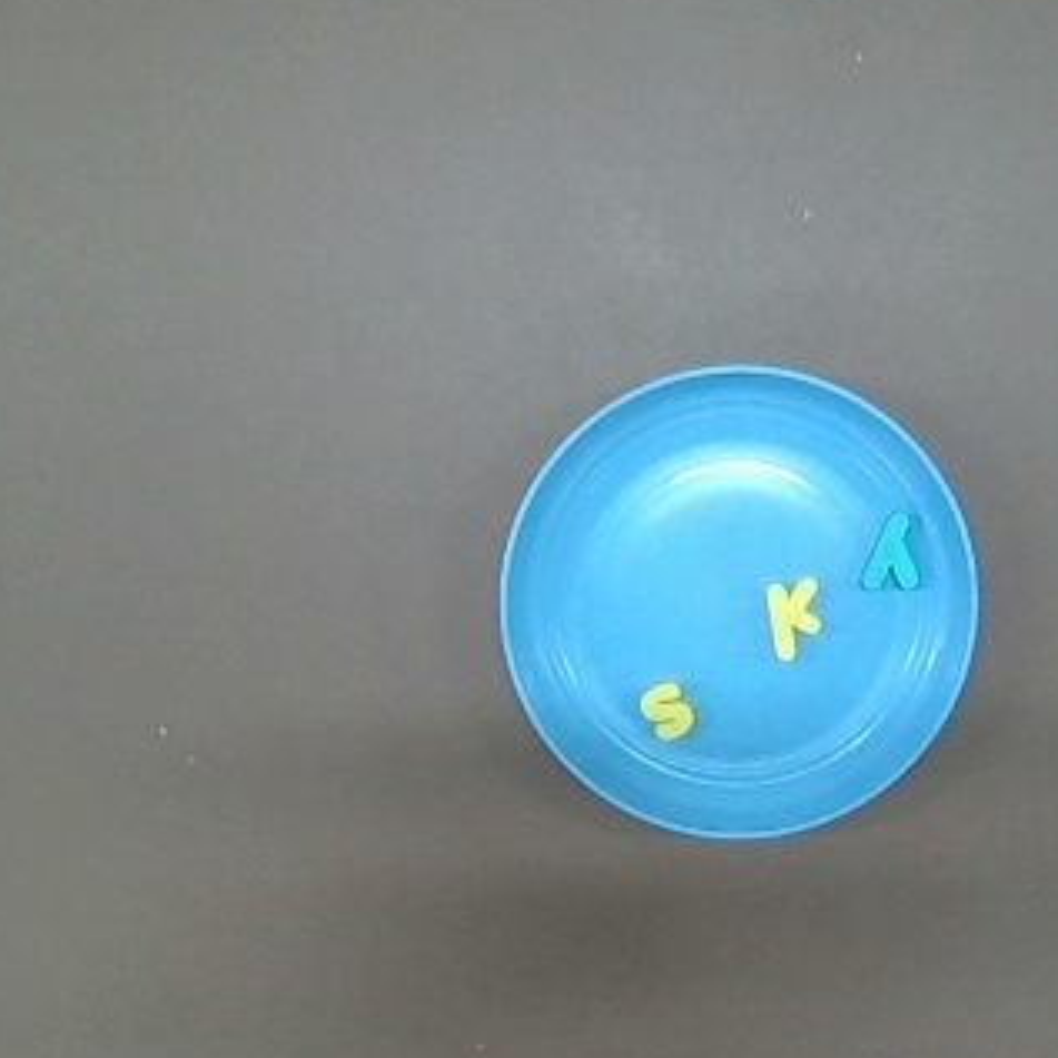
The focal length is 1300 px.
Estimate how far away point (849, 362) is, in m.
0.545
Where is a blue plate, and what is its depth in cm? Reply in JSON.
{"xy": [735, 565], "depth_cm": 55.1}
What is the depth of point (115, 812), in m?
0.582
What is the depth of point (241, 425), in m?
0.558
